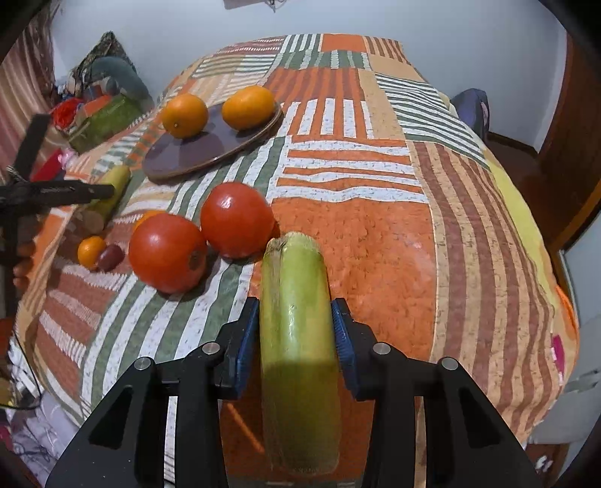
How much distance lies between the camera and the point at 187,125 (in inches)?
9.90

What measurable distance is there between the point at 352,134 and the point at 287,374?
22.1 centimetres

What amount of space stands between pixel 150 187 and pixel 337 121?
0.744 feet

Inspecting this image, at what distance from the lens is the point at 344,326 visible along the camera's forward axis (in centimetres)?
8.8

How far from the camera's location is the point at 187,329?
4.47 inches

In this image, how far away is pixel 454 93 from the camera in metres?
0.944

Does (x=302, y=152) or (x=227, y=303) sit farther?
(x=302, y=152)

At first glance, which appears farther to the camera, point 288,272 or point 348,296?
point 348,296

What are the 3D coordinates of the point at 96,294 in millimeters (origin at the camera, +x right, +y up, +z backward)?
(-165, -38, -138)

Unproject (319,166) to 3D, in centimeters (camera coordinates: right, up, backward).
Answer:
(2.2, 7.2, -19.2)

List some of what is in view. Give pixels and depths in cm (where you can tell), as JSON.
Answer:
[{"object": "green box", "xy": [105, 120]}, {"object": "dark plum", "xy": [111, 257], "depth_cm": 15.6}, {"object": "greenish-yellow corn cob", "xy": [297, 338], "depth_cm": 8.3}]

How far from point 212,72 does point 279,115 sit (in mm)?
361

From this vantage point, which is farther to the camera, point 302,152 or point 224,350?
point 302,152

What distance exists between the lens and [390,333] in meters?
0.113

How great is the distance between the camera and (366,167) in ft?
0.601

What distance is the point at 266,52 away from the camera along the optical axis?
0.426m

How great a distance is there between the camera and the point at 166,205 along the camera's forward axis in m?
0.196

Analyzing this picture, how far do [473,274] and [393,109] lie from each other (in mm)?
235
